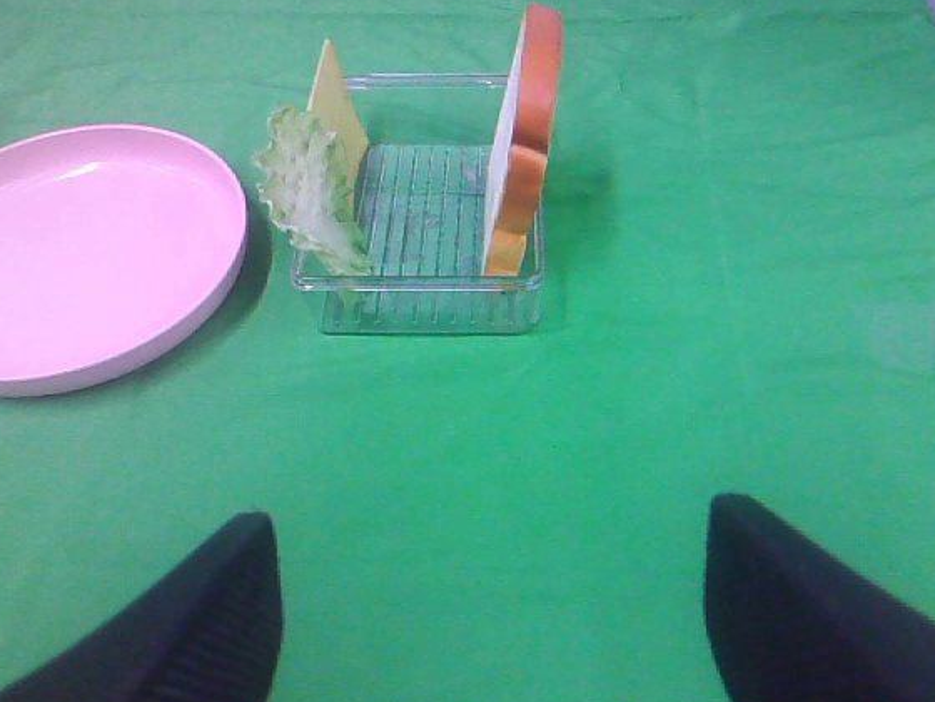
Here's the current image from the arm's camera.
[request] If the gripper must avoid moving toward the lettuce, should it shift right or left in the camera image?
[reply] right
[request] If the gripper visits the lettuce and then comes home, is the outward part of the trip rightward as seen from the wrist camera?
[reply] no
